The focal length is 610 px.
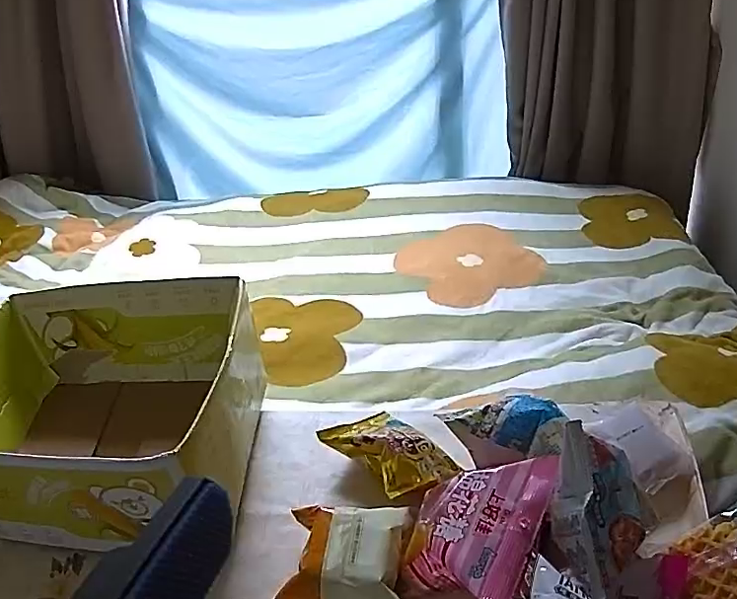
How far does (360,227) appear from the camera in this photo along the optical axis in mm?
1275

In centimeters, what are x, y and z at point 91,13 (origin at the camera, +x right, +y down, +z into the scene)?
(-72.7, -70.3, 129.4)

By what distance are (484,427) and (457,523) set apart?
8.5 centimetres

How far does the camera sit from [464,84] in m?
1.52

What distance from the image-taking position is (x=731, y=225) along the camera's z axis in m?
1.18

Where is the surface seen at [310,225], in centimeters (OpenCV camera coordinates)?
(-12.7, -15.8, 130.1)

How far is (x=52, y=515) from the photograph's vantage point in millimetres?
414

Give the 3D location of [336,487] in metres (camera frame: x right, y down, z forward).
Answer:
(-0.030, 0.157, 0.495)

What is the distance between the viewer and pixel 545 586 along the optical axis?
309mm

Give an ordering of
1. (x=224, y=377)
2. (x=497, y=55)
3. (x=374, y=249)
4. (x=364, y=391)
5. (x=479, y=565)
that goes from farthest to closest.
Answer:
(x=497, y=55)
(x=374, y=249)
(x=364, y=391)
(x=224, y=377)
(x=479, y=565)

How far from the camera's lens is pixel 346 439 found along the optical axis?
48.9cm

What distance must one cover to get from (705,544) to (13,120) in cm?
176.7

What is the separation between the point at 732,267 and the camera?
3.883 feet

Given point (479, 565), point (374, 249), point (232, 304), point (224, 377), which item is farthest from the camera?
point (374, 249)

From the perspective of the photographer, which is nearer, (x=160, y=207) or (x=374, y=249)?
(x=374, y=249)

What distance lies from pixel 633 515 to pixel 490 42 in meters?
1.38

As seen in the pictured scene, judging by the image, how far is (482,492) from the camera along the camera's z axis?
15.36 inches

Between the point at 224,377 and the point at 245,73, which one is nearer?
the point at 224,377

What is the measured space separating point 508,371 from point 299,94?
41.34 inches

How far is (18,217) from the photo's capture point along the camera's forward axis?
1357 mm

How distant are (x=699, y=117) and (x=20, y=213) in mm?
1709

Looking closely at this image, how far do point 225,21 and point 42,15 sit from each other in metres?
0.52

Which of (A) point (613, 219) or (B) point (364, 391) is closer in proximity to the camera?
(B) point (364, 391)
